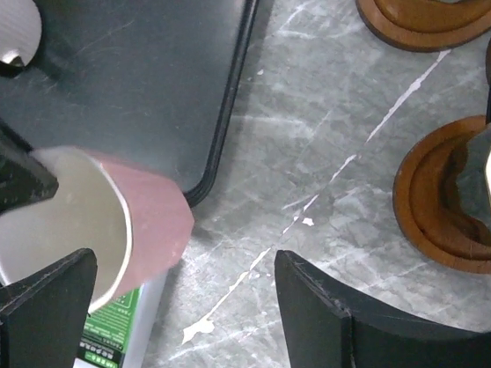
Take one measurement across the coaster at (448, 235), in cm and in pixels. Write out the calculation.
True size ≈ 10.2 cm
Edges: (429, 133), (473, 272)
Size in the image = sqrt((473 - 429)^2 + (272 - 133)^2) = 146 px
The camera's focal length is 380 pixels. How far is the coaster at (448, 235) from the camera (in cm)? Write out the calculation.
Depth = focal length * true size / size in the image = 380 * 10.2 / 146 = 26.5 cm
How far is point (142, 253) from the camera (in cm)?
18.4
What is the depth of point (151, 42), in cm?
34.1
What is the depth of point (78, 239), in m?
0.222
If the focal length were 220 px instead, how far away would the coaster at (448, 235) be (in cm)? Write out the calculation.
Depth = focal length * true size / size in the image = 220 * 10.2 / 146 = 15.4 cm
